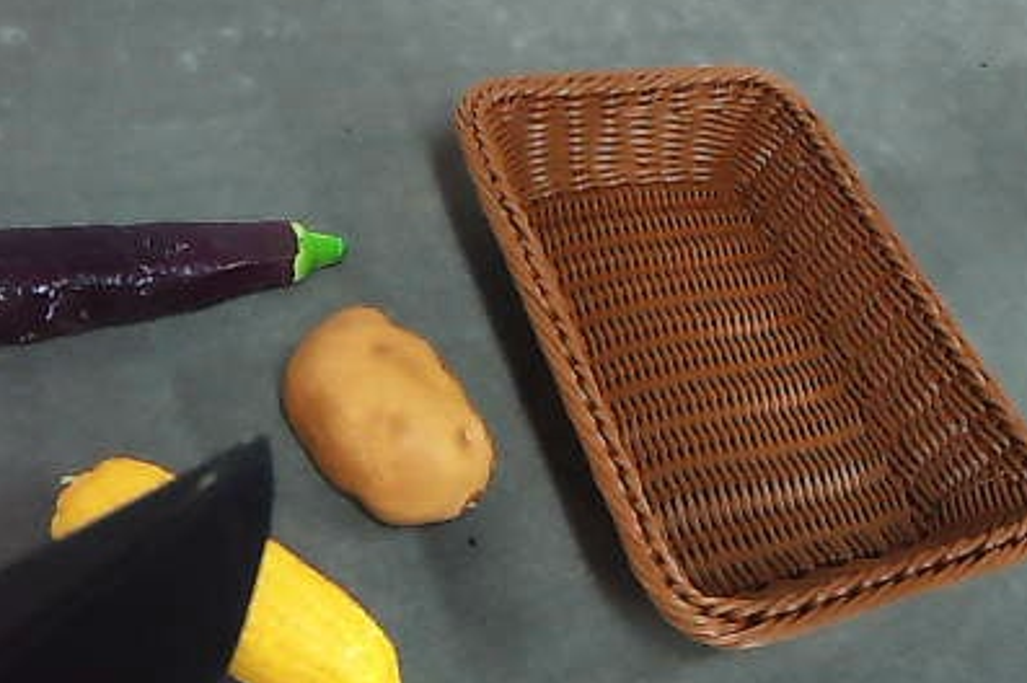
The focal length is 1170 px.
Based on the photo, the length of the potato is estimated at 9.0 centimeters.
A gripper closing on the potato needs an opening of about 6.0 centimeters.
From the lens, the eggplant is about 45.0 centimeters away.
